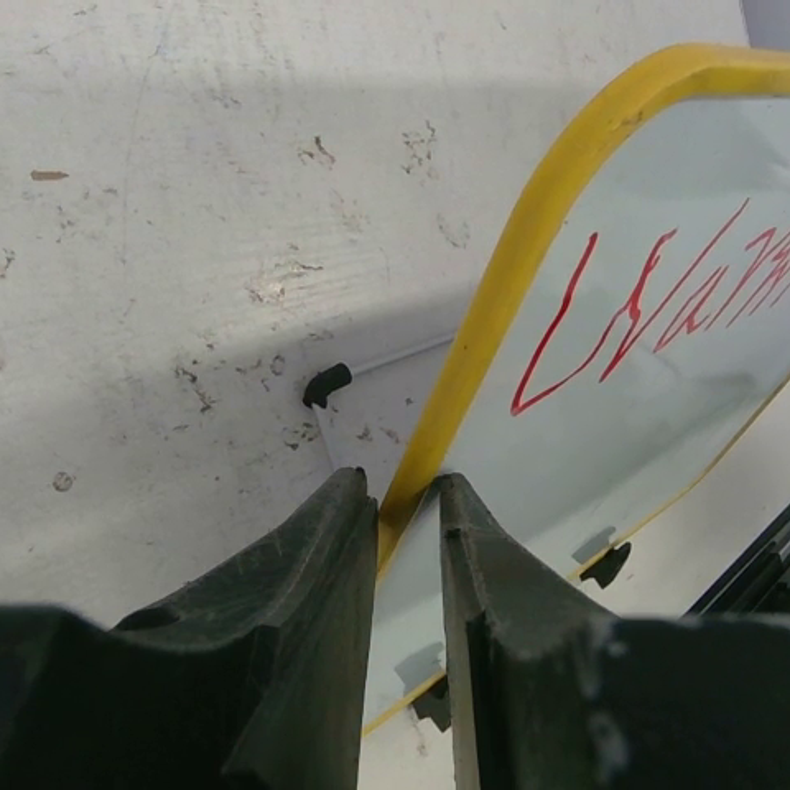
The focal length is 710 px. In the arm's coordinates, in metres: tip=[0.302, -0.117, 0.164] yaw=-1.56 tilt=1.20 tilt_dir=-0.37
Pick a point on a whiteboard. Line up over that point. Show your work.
Whiteboard: at (700, 239)
Spot straight below the gripper: (402, 485)
Gap right in the image: about 0.049 m
Gap up in the image: about 0.054 m
Image right, in the arm's axes = (cos(yaw), sin(yaw)) = (cos(-1.56), sin(-1.56)) = (0.011, -1.000)
Image up, in the arm's axes = (-sin(yaw), cos(yaw)) = (1.000, 0.011)
Move = gap right * image right + gap up * image up = 0.049 * (0.011, -1.000) + 0.054 * (1.000, 0.011) = (0.055, -0.048) m
Goal = tip + move = (0.302, -0.117) + (0.055, -0.048) = (0.357, -0.165) m
Distance to move = sqrt(0.055^2 + (-0.048)^2) = 0.073 m
Lined up already (within 0.02 m)? 0.073 >= 0.02, so no
